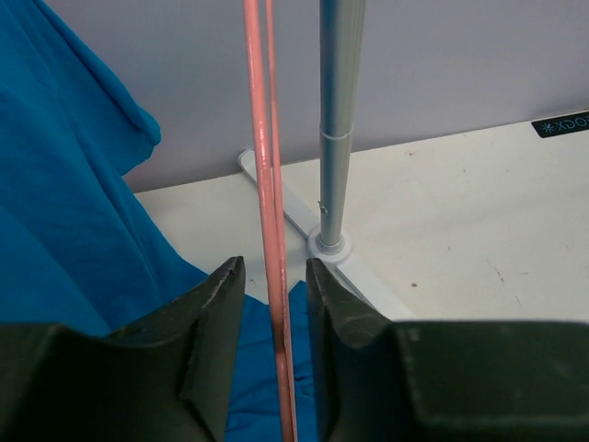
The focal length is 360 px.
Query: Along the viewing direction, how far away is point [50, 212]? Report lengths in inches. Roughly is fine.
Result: 9in or so.
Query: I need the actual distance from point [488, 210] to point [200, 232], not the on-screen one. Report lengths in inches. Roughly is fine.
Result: 16in or so.
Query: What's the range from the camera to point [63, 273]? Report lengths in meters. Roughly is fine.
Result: 0.24m from the camera.
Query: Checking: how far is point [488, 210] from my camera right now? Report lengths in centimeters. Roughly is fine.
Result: Approximately 50cm.
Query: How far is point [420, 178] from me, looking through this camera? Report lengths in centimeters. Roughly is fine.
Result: Its depth is about 53cm.
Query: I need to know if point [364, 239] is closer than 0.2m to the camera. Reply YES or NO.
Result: NO
